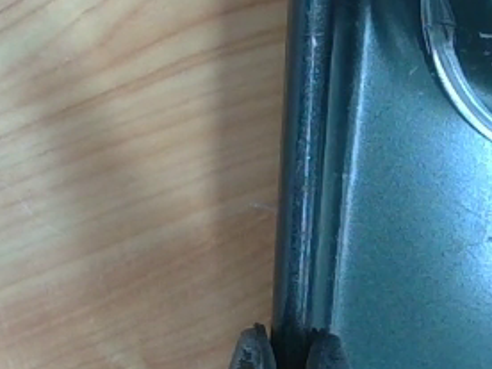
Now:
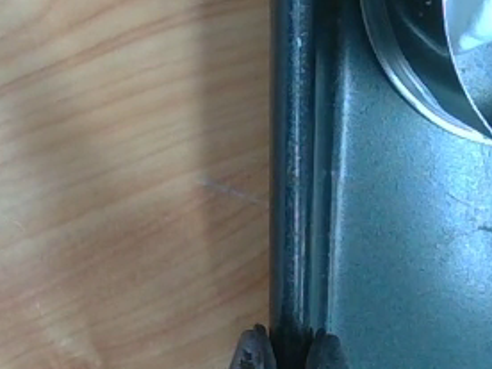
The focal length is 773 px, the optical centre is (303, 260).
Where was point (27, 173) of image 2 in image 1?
[86, 193]
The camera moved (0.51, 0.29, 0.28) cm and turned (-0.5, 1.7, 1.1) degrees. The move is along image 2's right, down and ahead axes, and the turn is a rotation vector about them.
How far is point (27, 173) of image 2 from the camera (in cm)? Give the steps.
In image 1: (86, 193)
Lens distortion: small
Corrected for the turn = (86, 193) rotated by (0.5, -1.7, -1.1) degrees = (60, 190)
Shift in x = 60 - 27 = 33 px
Pixels from centre = 60 - 303 = -243 px
Depth = (focal length * move right - pixels from centre * move ahead) / shift = (773 * 0.51 - (-243) * 0.28) / 33 = (394.23 - (-68.04)) / 33 = 462.27 / 33 = 14.0 cm
